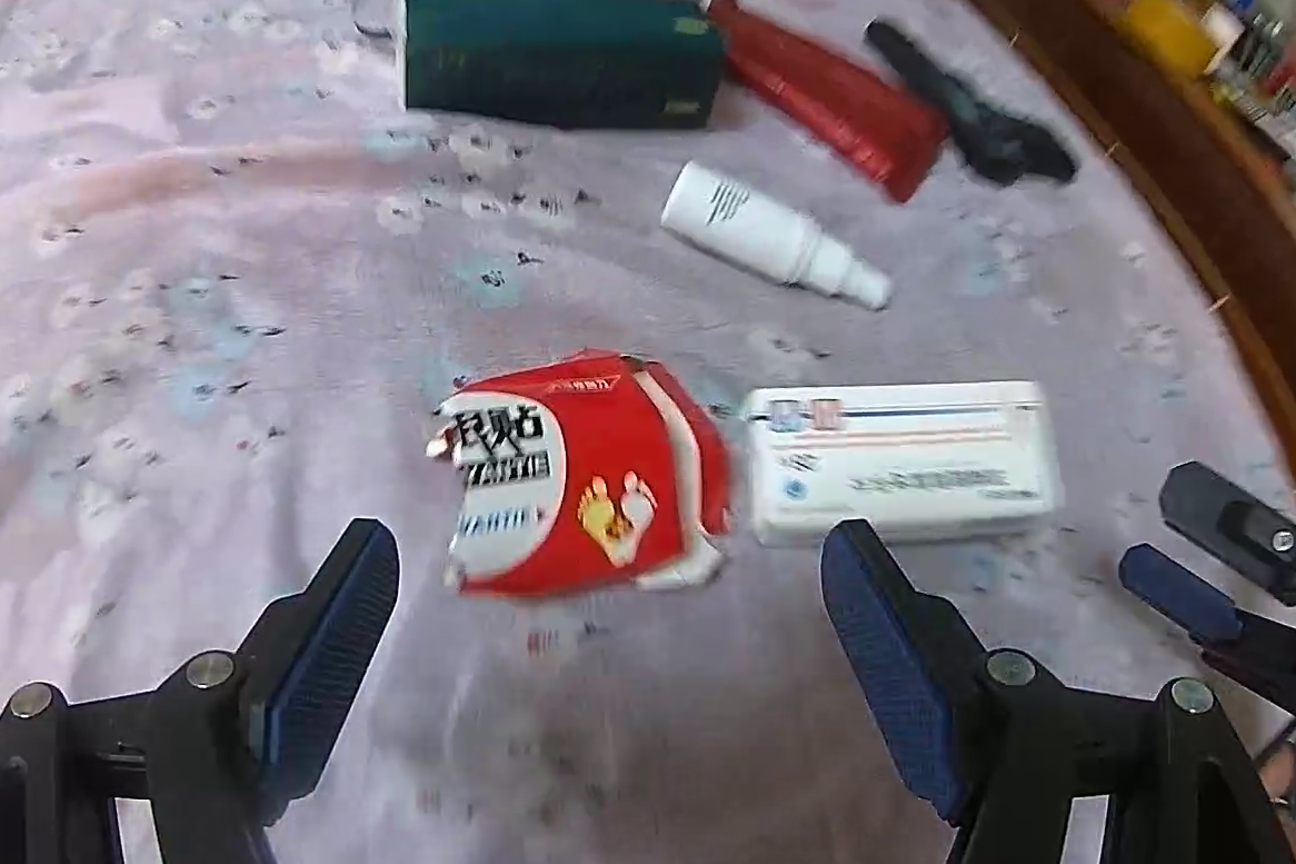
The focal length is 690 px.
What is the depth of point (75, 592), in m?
0.153
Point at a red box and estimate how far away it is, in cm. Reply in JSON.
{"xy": [828, 98], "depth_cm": 34.9}
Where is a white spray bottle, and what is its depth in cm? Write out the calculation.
Pixel: (773, 237)
Edge pixels: (764, 278), (797, 211)
Apparent span = sqrt((797 - 764)**2 + (278 - 211)**2) = 75 px
True span ~ 3.1 cm
Depth = focal length * true span / apparent span = 690 * 3.1 / 75 = 28.5 cm
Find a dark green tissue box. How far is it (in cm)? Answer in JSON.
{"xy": [561, 53], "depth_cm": 27.3}
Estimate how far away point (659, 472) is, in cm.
19.6
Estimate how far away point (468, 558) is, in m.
0.164
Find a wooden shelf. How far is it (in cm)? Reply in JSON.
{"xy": [1120, 93], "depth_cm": 54.1}
